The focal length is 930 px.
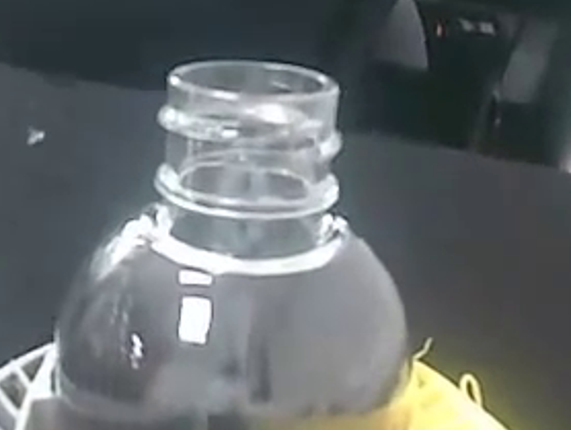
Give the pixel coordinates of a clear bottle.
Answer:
[239,309]

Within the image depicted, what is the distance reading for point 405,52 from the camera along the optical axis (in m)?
0.94

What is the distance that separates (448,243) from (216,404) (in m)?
0.25

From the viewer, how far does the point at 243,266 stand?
0.338 ft

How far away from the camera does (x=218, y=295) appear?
0.336 ft

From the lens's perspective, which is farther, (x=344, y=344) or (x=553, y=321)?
(x=553, y=321)

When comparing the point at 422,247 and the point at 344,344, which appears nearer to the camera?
the point at 344,344

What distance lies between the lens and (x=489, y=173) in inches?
15.29

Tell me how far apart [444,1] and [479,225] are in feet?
4.35

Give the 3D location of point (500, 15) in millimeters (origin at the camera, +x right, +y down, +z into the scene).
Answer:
(359, -336, 1617)

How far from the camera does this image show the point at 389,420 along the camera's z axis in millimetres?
107

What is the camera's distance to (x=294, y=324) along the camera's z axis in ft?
0.34

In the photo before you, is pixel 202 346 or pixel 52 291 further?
pixel 52 291

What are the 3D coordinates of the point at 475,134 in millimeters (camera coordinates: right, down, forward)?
(323, -138, 1644)

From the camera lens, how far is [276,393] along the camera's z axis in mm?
100

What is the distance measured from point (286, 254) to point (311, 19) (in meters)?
0.54

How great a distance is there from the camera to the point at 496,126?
1.72 metres

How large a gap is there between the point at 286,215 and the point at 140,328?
2.0 cm
